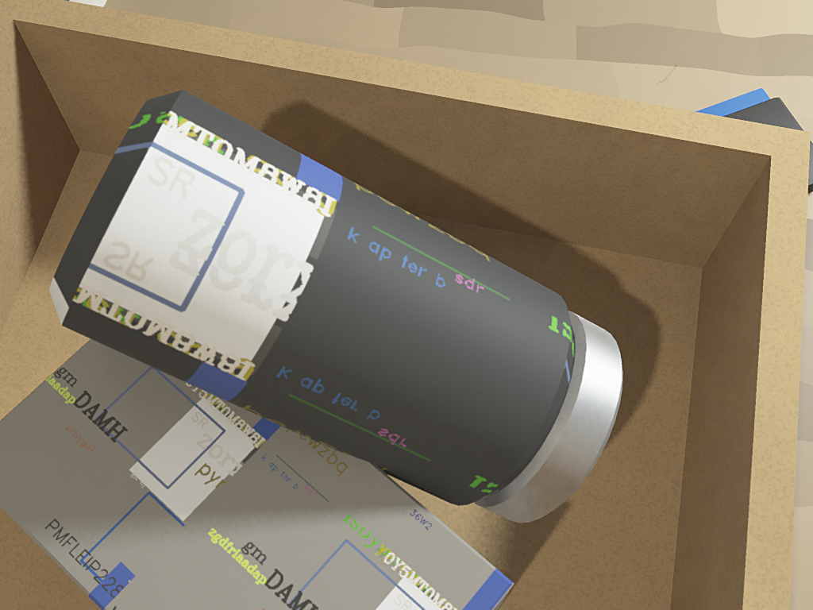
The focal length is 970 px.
nearest to cam (the spot at pixel [73, 163]|the spot at pixel [341, 465]):
The spot at pixel [341, 465]
distance between the spot at pixel [415, 492] and the jar located at [337, 314]:
118 millimeters
measured depth of the jar located at [337, 314]:
215 millimeters
depth to the spot at pixel [415, 492]:
316 millimeters
sensor-to-spot at pixel [196, 20] distance:
404 millimeters
camera depth of the spot at pixel [344, 430]:
229 millimeters
measured depth of the spot at pixel [603, 230]:
344 millimeters
